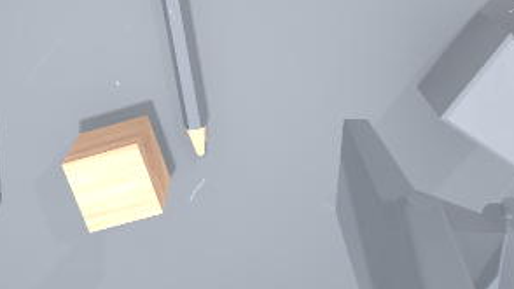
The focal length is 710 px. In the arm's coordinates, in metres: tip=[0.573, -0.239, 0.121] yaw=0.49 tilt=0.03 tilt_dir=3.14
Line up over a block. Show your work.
Block: at (118, 174)
Where the gripper would land: (200, 30)
Gap right in the picture ≈ -0.027 m
Gap up in the picture ≈ -0.048 m
Picture right, in the arm's axes = (cos(yaw), sin(yaw)) = (cos(0.49), sin(0.49)) = (0.882, 0.471)
Picture up, in the arm's axes = (-sin(yaw), cos(yaw)) = (-0.471, 0.882)
Move = gap right · picture right + gap up · picture up = -0.027 · (0.882, 0.471) + (-0.048) · (-0.471, 0.882) = (-0.001, -0.055) m
Goal = tip + move = (0.573, -0.239) + (-0.001, -0.055) = (0.572, -0.294) m
Distance to move = √((-0.001)² + (-0.055)²) = 0.055 m
Lined up before the move (within 0.02 m)? 0.055 ≥ 0.02, so no
